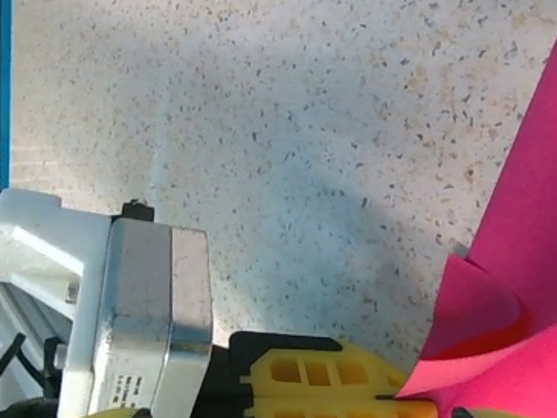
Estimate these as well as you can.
As far as I can tell, the surface at (478, 226) is 19 centimeters from the camera.
Compared with the surface at (319, 225), the surface at (22, 104) is farther from the lens by 30 centimeters.
In the real scene, the surface at (405, 173) and the surface at (22, 104) are separated by 44 centimeters, point to point.
Of the surface at (176, 295) and the surface at (324, 9), nearest the camera position is the surface at (176, 295).
